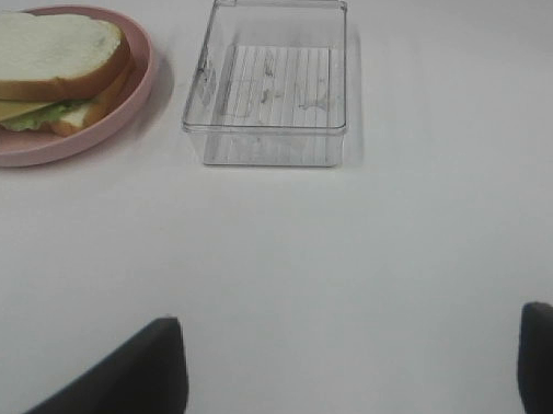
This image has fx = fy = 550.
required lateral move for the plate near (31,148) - Left.
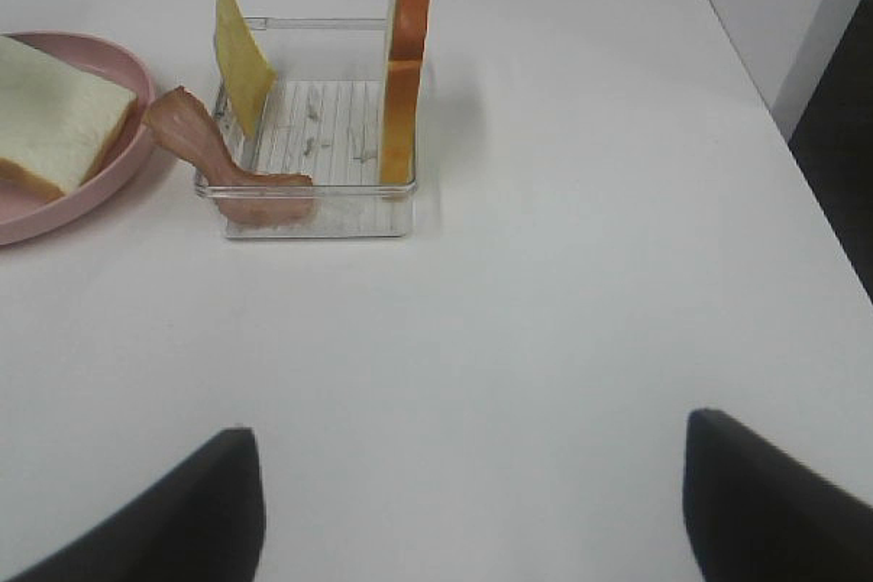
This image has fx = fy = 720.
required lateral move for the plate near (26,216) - Left.
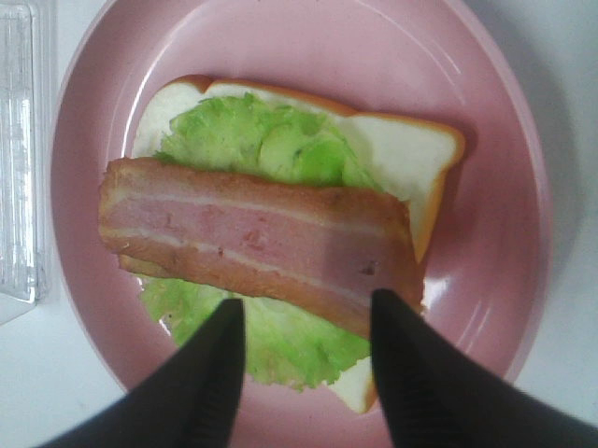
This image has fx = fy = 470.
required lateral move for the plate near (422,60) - Right.
